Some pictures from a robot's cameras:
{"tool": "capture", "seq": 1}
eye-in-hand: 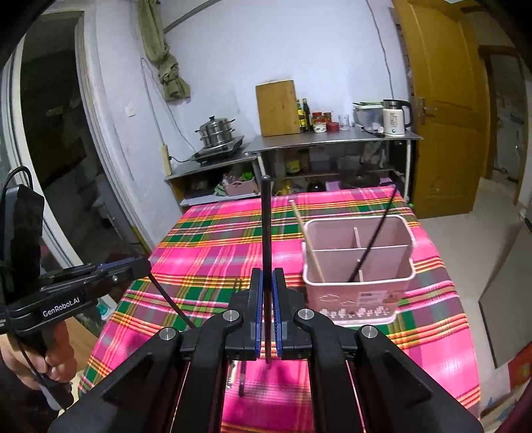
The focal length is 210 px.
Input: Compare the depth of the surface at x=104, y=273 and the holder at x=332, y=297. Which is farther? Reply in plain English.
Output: From the camera's viewpoint, the farther of the surface at x=104, y=273 and the holder at x=332, y=297 is the holder at x=332, y=297.
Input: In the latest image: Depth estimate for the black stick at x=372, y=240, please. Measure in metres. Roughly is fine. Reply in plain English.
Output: From where the picture was taken, the black stick at x=372, y=240 is about 0.24 m away.
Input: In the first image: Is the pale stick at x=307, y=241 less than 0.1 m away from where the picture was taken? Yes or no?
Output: No.
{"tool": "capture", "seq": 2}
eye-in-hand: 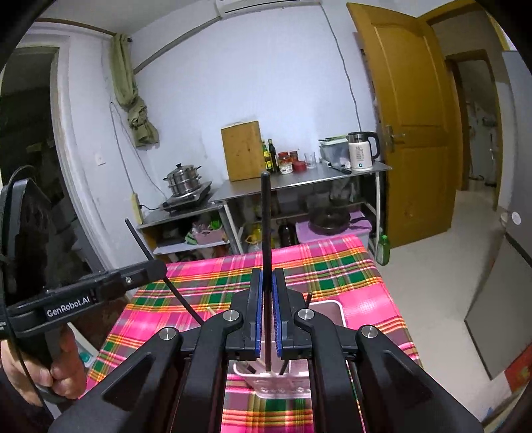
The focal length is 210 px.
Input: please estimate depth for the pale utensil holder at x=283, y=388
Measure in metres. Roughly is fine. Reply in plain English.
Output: The pale utensil holder at x=283, y=388 has a depth from the camera of 0.23 m.
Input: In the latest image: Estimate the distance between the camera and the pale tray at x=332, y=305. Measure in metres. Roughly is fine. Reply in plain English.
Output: Relative to the camera, the pale tray at x=332, y=305 sits at a depth of 0.26 m.
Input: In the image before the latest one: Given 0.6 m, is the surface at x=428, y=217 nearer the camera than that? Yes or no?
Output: No.
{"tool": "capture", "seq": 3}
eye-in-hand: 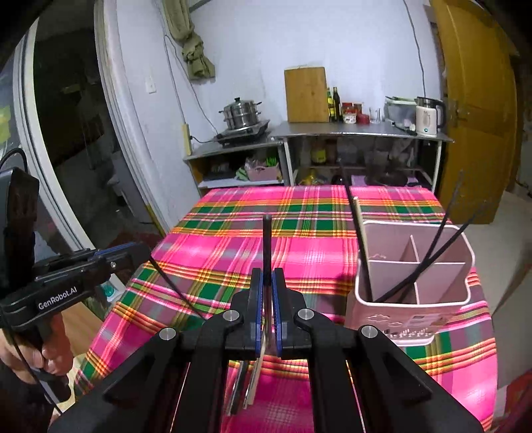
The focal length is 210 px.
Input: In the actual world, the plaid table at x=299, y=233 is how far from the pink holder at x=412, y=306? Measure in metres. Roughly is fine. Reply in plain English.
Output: Measured point to point, the plaid table at x=299, y=233 and the pink holder at x=412, y=306 are 0.30 m apart.
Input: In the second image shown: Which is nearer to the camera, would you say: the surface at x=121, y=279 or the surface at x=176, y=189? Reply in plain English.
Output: Comparing the surface at x=121, y=279 and the surface at x=176, y=189, the smaller distance from the camera belongs to the surface at x=121, y=279.
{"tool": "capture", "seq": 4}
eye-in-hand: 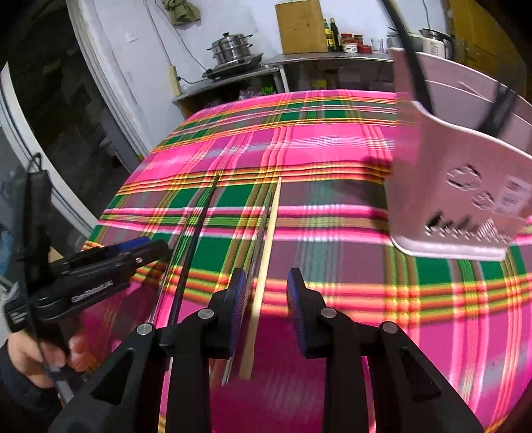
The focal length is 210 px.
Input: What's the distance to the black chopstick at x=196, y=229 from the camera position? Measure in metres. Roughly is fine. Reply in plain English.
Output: The distance between the lens and the black chopstick at x=196, y=229 is 0.21 m.
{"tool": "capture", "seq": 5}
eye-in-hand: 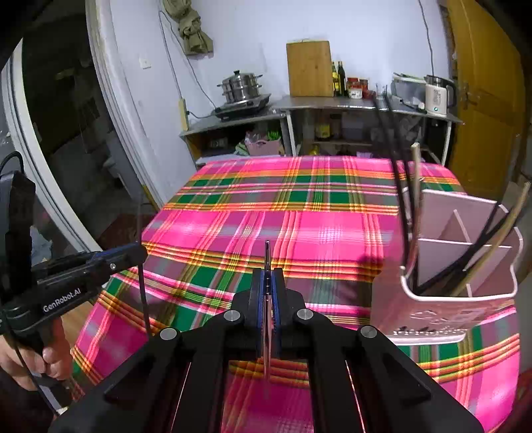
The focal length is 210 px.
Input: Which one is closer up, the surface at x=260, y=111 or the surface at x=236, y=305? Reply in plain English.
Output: In the depth comparison of the surface at x=260, y=111 and the surface at x=236, y=305, the closer one is the surface at x=236, y=305.
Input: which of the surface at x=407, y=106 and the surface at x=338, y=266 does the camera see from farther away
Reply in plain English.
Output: Between the surface at x=407, y=106 and the surface at x=338, y=266, the greater distance from the camera belongs to the surface at x=407, y=106.
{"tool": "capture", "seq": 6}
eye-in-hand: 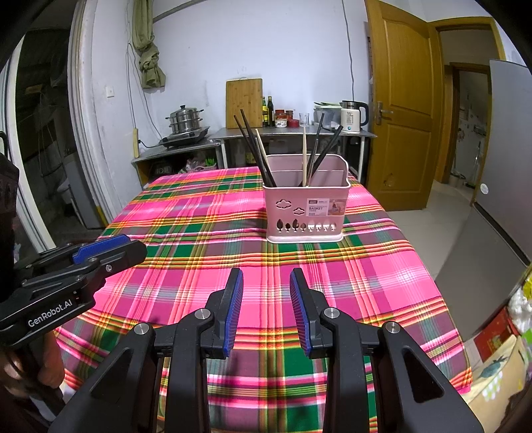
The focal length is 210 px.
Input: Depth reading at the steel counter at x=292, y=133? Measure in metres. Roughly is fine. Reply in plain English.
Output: The photo places the steel counter at x=292, y=133 at a depth of 1.26 m.
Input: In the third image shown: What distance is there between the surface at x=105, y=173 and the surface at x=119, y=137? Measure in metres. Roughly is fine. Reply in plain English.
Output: The distance separating the surface at x=105, y=173 and the surface at x=119, y=137 is roughly 2.24 m.
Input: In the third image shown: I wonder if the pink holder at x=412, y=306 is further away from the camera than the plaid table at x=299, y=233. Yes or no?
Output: No.
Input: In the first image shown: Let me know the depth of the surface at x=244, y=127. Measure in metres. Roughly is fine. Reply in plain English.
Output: The surface at x=244, y=127 has a depth from the camera of 1.60 m.
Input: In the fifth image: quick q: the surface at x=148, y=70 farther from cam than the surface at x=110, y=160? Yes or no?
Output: No.
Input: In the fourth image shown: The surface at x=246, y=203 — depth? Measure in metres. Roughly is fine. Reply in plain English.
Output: The z-distance from the camera to the surface at x=246, y=203 is 0.22 m.
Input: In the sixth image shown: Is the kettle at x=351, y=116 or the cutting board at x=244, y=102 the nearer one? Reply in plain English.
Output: Of the kettle at x=351, y=116 and the cutting board at x=244, y=102, the camera is closer to the kettle.
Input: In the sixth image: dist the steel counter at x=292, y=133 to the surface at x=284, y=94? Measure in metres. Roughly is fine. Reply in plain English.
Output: The segment joining the steel counter at x=292, y=133 and the surface at x=284, y=94 has a length of 0.55 m.
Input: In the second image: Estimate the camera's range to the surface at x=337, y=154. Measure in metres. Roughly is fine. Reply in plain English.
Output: The depth at the surface at x=337, y=154 is 1.33 m.
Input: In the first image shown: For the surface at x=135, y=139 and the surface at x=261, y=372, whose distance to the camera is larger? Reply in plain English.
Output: Of the surface at x=135, y=139 and the surface at x=261, y=372, the more distant from the viewpoint is the surface at x=135, y=139.
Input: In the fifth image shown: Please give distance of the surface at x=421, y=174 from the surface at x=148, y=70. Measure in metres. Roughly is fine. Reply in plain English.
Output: Taking depth into account, the surface at x=421, y=174 and the surface at x=148, y=70 are 1.46 m apart.
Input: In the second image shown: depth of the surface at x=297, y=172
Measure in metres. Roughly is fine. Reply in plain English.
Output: The surface at x=297, y=172 appears at a camera distance of 1.46 m.
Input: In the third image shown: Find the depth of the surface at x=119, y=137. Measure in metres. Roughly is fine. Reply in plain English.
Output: The estimated depth of the surface at x=119, y=137 from the camera is 1.02 m.
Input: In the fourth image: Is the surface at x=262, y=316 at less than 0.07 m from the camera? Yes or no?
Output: No.
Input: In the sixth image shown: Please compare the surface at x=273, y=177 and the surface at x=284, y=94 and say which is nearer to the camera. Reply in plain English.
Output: Comparing the surface at x=273, y=177 with the surface at x=284, y=94, the nearer to the camera is the surface at x=273, y=177.
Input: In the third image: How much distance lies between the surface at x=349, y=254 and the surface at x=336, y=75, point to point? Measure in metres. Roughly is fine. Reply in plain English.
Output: The distance from the surface at x=349, y=254 to the surface at x=336, y=75 is 1.44 m.
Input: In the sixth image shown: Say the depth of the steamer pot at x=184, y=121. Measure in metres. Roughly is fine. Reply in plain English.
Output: The camera sees the steamer pot at x=184, y=121 at a depth of 1.32 m.
